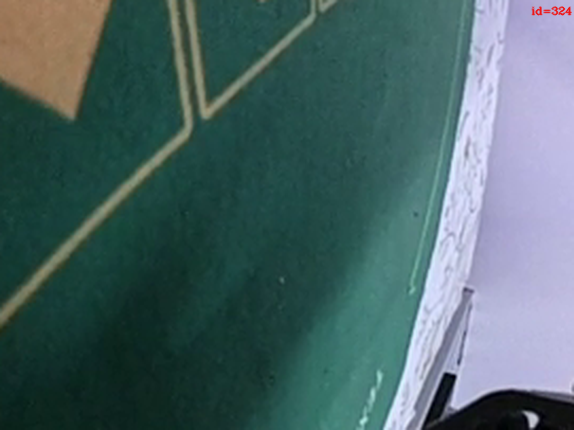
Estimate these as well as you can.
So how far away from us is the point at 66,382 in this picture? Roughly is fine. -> Its depth is about 3 in.
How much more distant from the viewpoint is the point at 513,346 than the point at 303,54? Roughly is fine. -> Around 21 in, I think.
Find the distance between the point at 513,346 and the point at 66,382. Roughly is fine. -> Looks like 25 in.
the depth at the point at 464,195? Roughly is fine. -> Approximately 17 in.
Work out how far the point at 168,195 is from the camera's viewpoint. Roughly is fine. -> It's about 3 in away.
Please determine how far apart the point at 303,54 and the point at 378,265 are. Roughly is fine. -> I get 4 in.
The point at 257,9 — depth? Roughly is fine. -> Looks like 4 in.
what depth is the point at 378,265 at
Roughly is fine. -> Estimated at 8 in.
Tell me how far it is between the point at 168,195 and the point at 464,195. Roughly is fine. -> That's roughly 14 in.
